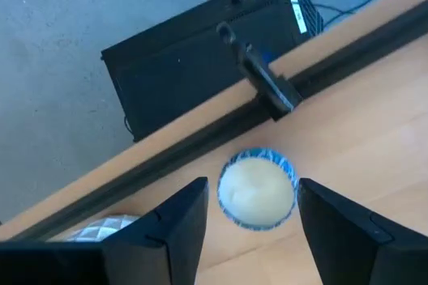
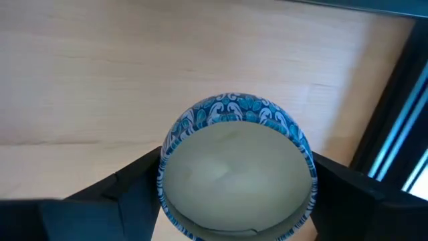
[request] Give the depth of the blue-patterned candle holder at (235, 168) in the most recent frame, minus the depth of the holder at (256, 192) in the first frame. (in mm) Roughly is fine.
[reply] -117 mm.
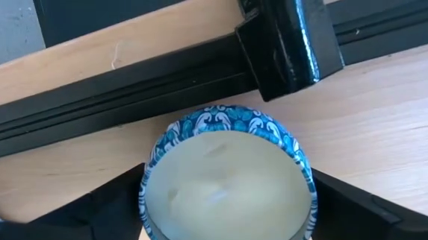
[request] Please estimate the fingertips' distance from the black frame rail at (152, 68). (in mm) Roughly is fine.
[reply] 56 mm.
